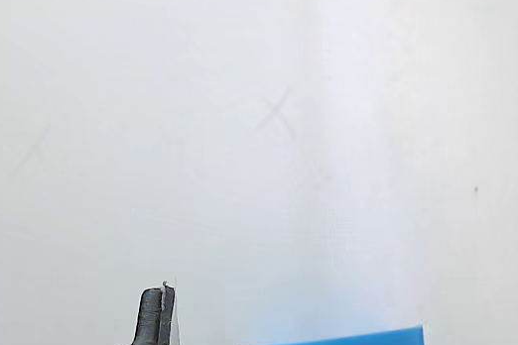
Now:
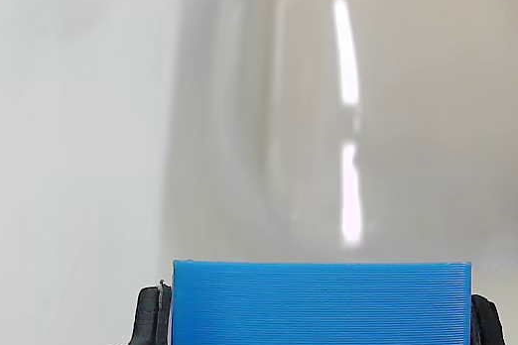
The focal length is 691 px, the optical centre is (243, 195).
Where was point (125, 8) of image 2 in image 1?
out of view
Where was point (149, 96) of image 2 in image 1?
out of view
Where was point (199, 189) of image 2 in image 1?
out of view
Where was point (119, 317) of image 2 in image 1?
out of view
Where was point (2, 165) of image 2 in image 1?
out of view
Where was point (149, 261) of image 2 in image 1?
out of view
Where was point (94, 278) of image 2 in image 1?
out of view
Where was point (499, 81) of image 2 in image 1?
out of view
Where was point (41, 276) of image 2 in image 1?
out of view
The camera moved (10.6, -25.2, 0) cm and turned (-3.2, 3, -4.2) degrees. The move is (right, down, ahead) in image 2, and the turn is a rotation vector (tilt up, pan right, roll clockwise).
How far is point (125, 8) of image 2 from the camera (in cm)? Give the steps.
Same point in image 1: out of view, so can't triangulate
Depth by eye: about 31.5 cm
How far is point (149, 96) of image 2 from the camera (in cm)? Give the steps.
Same point in image 1: out of view, so can't triangulate
Depth by eye: about 30.7 cm
